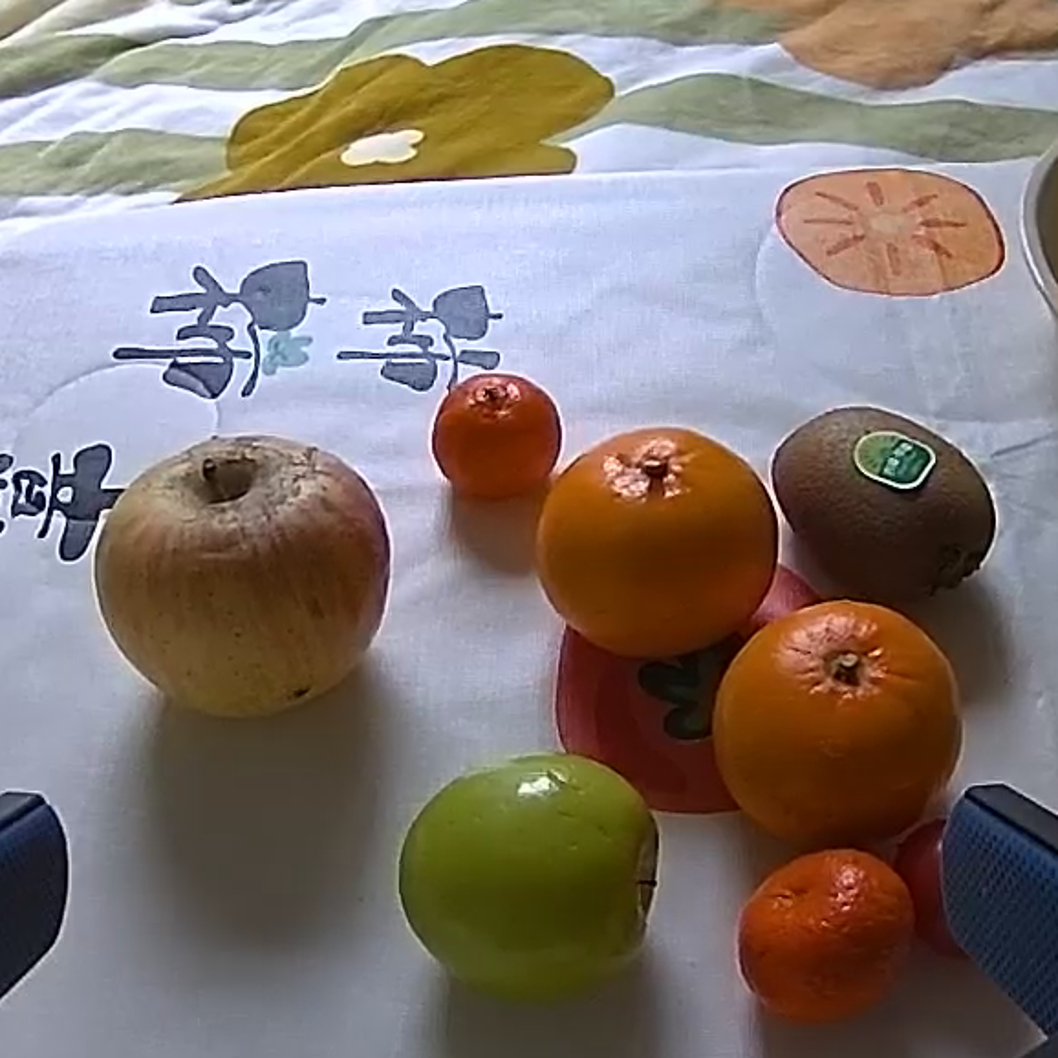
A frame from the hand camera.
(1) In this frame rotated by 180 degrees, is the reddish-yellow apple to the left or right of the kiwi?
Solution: right
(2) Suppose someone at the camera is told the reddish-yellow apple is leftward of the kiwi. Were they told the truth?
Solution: yes
